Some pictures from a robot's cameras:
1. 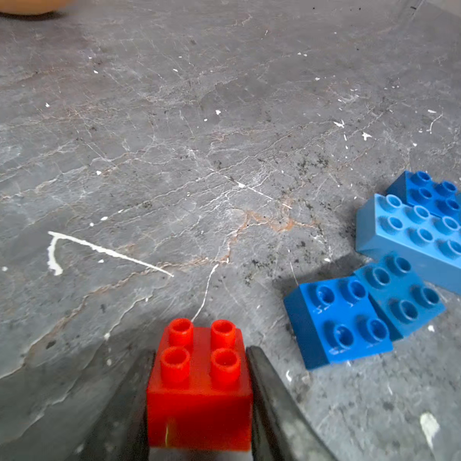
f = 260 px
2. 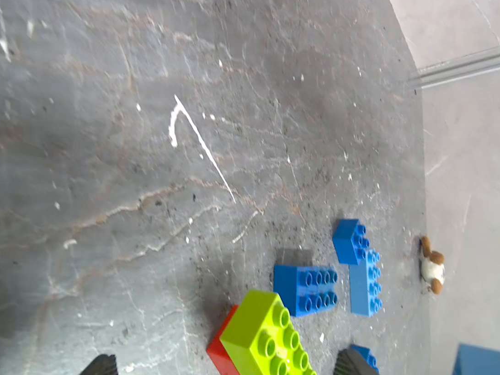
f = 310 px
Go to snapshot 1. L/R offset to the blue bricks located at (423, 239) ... right: 0.119 m
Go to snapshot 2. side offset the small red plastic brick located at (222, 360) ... left: 0.002 m
